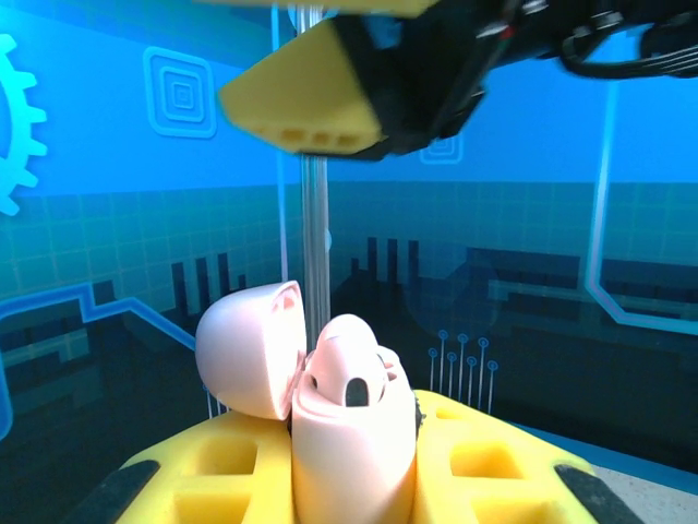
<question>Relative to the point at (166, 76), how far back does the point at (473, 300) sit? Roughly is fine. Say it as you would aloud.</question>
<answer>one hundred fifty-four millimetres</answer>
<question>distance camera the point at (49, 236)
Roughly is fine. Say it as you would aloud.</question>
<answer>four hundred eighty millimetres</answer>
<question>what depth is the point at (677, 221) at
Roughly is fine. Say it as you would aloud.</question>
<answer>five hundred sixty-four millimetres</answer>
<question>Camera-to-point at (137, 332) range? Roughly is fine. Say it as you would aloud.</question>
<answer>five hundred eighty-three millimetres</answer>
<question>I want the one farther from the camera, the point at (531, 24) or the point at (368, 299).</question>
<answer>the point at (368, 299)</answer>
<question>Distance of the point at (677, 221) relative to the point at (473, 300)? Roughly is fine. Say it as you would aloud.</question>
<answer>three hundred nine millimetres</answer>
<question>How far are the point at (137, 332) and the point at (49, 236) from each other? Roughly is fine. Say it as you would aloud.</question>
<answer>one hundred seventy-one millimetres</answer>
